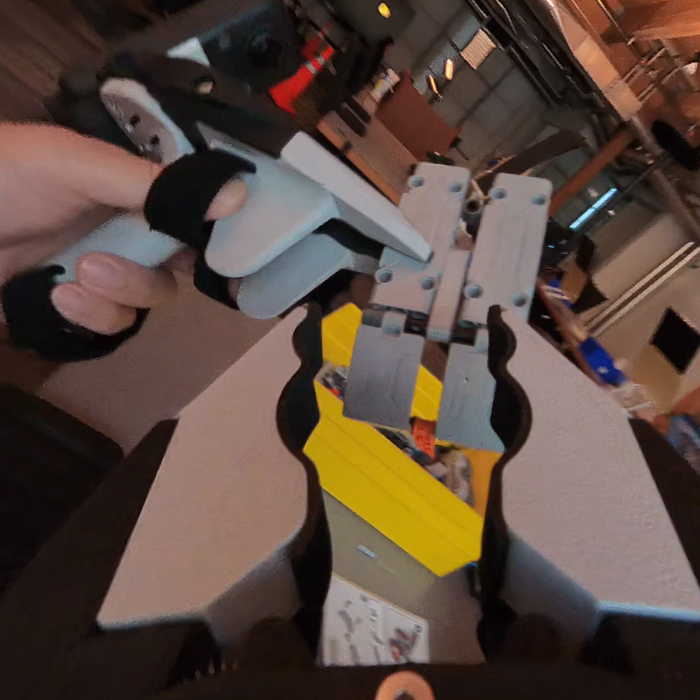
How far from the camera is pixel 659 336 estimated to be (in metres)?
2.405

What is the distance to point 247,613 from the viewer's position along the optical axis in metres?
0.068

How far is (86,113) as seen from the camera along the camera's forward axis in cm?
23.9

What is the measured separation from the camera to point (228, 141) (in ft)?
0.657

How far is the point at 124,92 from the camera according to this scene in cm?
21.3

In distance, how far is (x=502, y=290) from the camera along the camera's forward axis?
6.90 inches

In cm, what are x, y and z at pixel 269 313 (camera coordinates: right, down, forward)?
(-3.0, -1.5, 21.3)

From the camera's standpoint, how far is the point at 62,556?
75 mm

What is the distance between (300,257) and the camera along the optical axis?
217 mm

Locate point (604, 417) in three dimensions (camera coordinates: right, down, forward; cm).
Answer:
(4.7, 1.2, 8.7)

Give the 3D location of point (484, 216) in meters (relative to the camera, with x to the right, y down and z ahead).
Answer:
(0.054, -0.052, 0.192)

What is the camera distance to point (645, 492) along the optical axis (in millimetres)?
72
